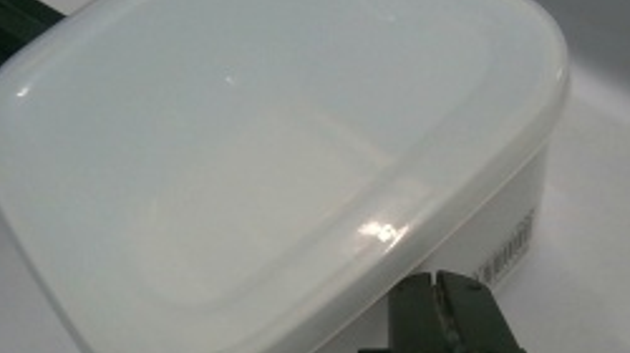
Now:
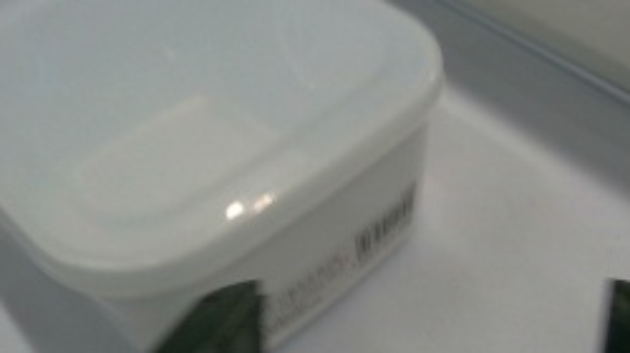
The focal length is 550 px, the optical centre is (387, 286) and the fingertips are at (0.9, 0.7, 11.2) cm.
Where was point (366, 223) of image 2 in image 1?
[483, 253]
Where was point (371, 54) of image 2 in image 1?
[480, 50]
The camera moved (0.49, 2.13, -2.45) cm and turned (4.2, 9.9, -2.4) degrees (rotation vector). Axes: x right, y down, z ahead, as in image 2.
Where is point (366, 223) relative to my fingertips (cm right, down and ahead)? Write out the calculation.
Same point in image 1: (483, 253)
Lens distortion: small
Without the rotation = (483, 253) rotated by (-4.2, -9.9, 2.4) degrees = (387, 296)
Parallax in y = 296 - 223 = 73 px
Pixels from centre = 296 - 286 = 10 px
Depth = (focal length * move down - pixels from centre * move ahead) / parallax = (550 * 2.13 - 10 * (-2.45)) / 73 = (1171.5 - (-24.5)) / 73 = 1196 / 73 = 16.4 cm
Right of the camera = (x - centre x) * depth / focal length = (366 - 387) * 16.4 / 550 = -0.6 cm
Down from the camera = (y - centre y) * depth / focal length = (223 - 286) * 16.4 / 550 = -1.9 cm
Offset = (right, down, depth) - fingertips = (-0.6, -1.9, 16.4) - (0.9, 0.7, 11.2) = (-1.5, -2.6, 5.2) cm
Between the fingers? no
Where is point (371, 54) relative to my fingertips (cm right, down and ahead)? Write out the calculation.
Same point in image 1: (480, 50)
Lens distortion: small
Without the rotation = (480, 50) rotated by (-4.2, -9.9, 2.4) degrees = (391, 102)
Parallax in y = 102 - 54 = 48 px
Pixels from centre = 102 - 286 = -184 px
Depth = (focal length * move down - pixels from centre * move ahead) / parallax = (550 * 2.13 - (-184) * (-2.45)) / 48 = (1171.5 - 450.8) / 48 = 720.7 / 48 = 15.0 cm
Right of the camera = (x - centre x) * depth / focal length = (371 - 387) * 15.0 / 550 = -0.4 cm
Down from the camera = (y - centre y) * depth / focal length = (54 - 286) * 15.0 / 550 = -6.3 cm
Offset = (right, down, depth) - fingertips = (-0.4, -6.3, 15.0) - (0.9, 0.7, 11.2) = (-1.3, -7.0, 3.8) cm
Between the fingers? no
